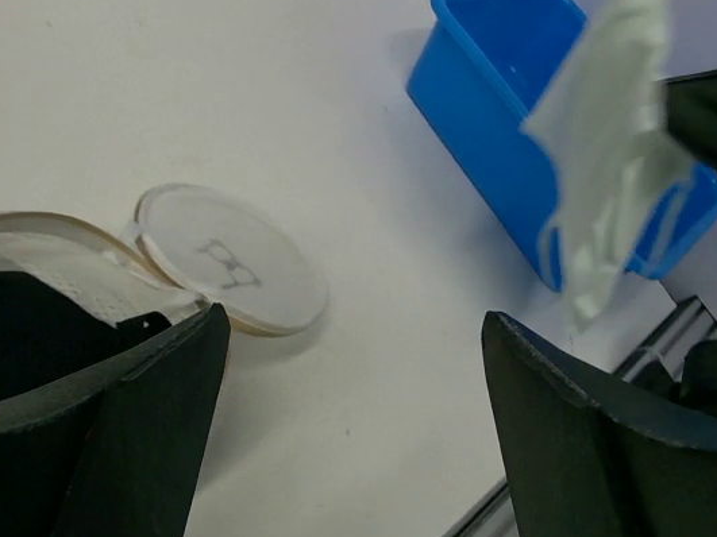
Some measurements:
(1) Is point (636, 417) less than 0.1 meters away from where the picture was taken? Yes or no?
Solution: Yes.
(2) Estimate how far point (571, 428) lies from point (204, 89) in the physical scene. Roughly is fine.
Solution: Roughly 0.52 meters in a straight line.
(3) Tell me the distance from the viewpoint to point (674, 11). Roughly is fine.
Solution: Roughly 0.66 meters from the viewpoint.
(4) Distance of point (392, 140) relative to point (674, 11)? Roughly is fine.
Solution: ~0.42 meters
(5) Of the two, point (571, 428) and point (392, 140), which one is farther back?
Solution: I think point (392, 140).
